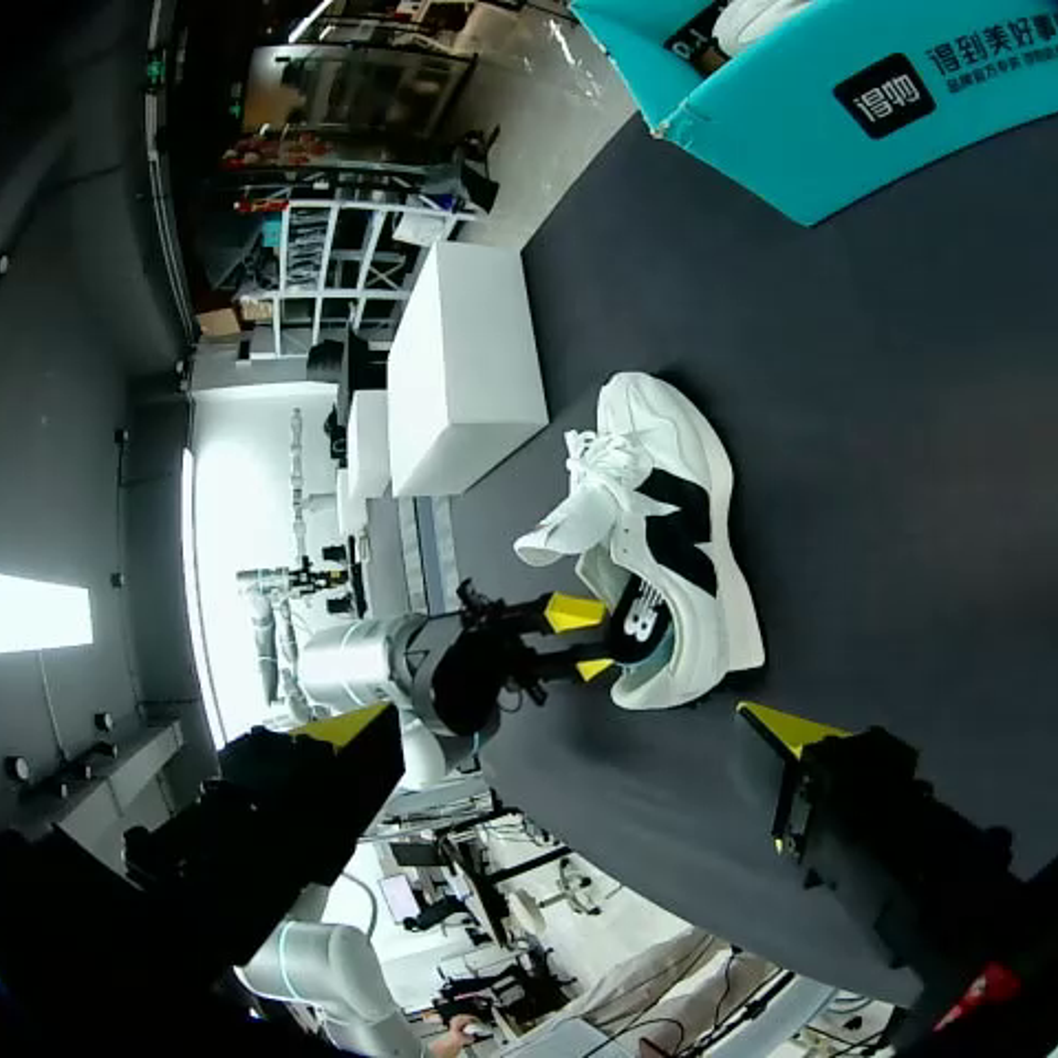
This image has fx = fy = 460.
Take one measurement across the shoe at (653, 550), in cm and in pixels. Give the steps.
True size ≈ 23.4 cm
Endpoints: (578, 434), (731, 668)
Size in the image = sqrt((731 - 578)^2 + (668 - 434)^2) = 280 px
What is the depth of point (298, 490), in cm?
354.3
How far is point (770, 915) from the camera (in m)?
0.322
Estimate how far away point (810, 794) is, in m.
0.065
